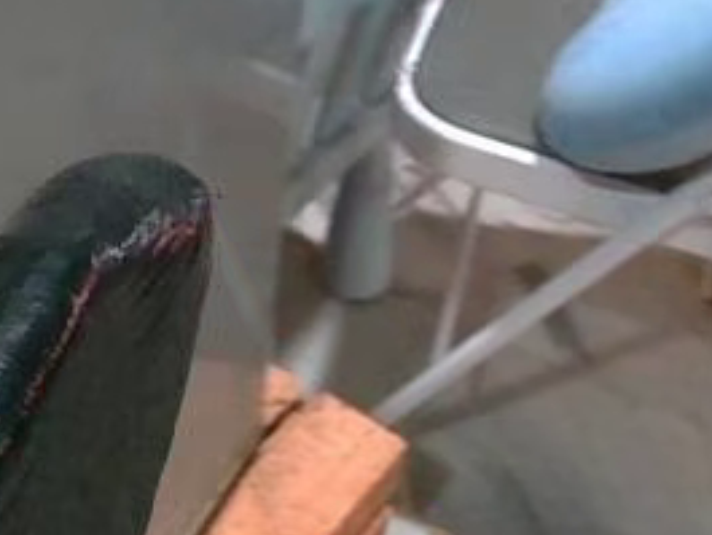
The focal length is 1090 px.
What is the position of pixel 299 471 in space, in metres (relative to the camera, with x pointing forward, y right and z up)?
(0.837, -0.039, -0.149)

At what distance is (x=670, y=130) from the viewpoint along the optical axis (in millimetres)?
734

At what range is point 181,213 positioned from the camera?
0.310ft

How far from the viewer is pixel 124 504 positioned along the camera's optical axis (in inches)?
3.51

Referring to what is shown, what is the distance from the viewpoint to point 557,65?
825 millimetres

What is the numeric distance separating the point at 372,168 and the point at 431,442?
0.280 metres

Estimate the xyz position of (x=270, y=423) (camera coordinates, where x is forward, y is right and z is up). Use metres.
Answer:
(0.863, -0.063, -0.117)

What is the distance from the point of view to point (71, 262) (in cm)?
7.7

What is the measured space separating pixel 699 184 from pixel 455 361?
265 millimetres

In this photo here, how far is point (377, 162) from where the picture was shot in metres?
1.110

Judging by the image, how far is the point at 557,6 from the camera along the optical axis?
98.8cm

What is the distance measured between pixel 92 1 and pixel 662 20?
465 mm

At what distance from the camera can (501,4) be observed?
976 mm

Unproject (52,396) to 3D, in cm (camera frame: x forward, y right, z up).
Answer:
(7.0, -1.8, -0.8)

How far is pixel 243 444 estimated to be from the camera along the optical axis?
31.64 inches
